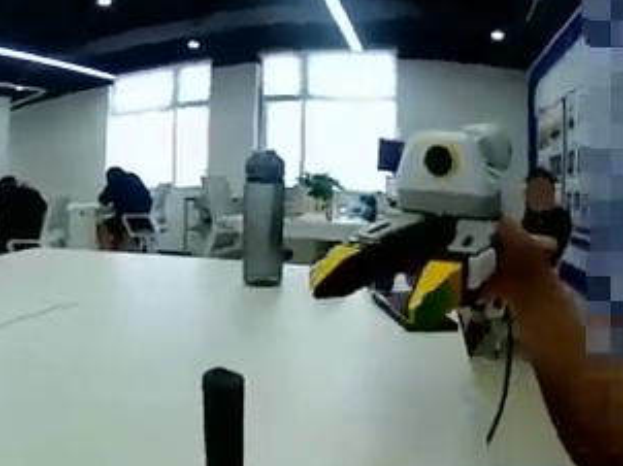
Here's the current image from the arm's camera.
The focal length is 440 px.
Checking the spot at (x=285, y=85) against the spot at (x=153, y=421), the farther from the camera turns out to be the spot at (x=285, y=85).
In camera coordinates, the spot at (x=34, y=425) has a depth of 0.26 meters.
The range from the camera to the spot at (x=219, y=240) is 2.62 meters.
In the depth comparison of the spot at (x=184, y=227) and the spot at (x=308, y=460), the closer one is the spot at (x=308, y=460).
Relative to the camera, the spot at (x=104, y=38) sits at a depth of 4.12 meters.
